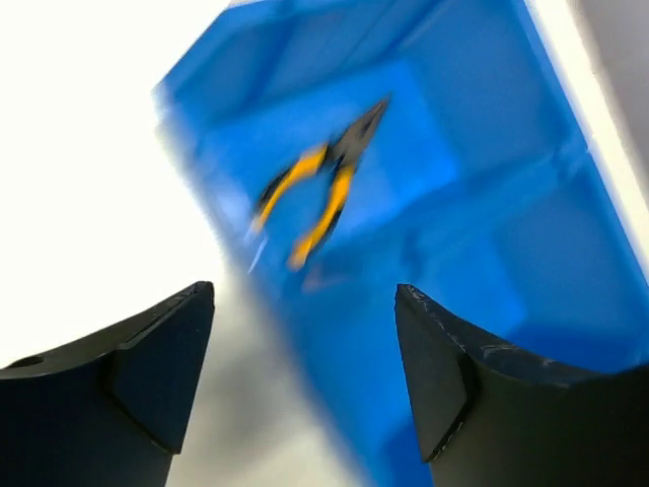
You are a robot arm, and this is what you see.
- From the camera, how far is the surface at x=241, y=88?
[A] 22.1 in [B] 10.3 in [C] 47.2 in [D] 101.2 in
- B
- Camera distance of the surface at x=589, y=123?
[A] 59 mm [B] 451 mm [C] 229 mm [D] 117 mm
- B
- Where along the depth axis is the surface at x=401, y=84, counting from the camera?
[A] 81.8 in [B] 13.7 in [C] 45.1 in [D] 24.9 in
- B
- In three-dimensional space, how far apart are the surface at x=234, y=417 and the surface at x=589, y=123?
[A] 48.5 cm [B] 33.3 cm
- A
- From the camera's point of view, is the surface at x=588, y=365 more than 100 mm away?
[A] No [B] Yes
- B
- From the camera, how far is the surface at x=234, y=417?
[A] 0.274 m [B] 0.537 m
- A
